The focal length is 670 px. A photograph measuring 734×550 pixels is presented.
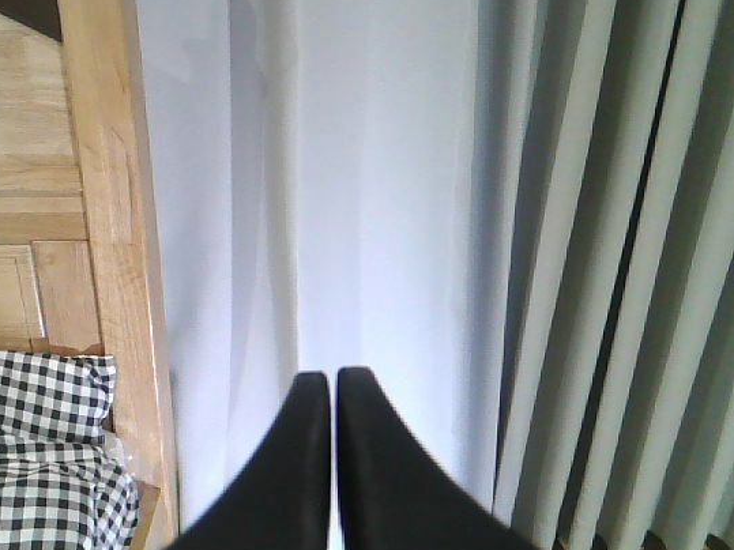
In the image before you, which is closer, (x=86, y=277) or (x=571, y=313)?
(x=86, y=277)

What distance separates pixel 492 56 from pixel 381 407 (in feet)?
2.793

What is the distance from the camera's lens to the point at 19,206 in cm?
71.9

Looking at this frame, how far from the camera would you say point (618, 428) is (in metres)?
1.131

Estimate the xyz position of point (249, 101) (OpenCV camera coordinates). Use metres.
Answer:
(-0.144, -0.215, 0.819)

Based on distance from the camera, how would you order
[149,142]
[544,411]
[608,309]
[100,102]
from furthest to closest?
[544,411] > [608,309] > [149,142] > [100,102]

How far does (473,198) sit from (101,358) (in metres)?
0.521

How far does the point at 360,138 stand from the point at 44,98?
36.0 cm

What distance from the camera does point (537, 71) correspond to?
36.32 inches

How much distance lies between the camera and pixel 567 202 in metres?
0.968

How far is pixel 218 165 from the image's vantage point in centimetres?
85.4

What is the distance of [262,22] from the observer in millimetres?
769

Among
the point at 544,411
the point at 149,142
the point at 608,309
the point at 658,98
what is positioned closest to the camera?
the point at 149,142

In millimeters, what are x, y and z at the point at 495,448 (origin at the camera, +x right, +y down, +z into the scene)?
(206, 280, 1123)

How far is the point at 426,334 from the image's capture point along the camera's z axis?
2.996 ft

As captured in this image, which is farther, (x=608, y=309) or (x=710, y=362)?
(x=710, y=362)

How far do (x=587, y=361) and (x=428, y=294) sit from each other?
13.16 inches

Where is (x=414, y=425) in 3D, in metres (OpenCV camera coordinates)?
(0.065, 0.208, 0.950)

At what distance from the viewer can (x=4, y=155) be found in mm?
698

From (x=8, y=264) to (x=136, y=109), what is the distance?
0.768 ft

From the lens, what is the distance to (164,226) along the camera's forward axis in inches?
33.78

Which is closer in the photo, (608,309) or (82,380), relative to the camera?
(82,380)

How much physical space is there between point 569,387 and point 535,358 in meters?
0.086
